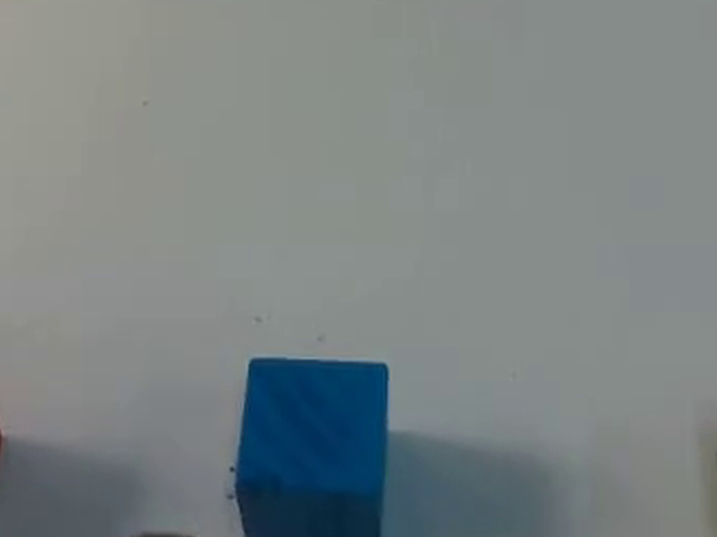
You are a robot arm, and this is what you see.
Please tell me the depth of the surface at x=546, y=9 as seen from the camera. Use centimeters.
62 centimeters
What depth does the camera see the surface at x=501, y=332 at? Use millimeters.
518 millimeters
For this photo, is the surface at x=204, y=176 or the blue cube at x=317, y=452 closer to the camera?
The blue cube at x=317, y=452
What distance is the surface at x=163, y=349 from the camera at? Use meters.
0.52 meters
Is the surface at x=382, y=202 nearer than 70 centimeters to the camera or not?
Yep
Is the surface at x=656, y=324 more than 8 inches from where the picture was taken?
Yep
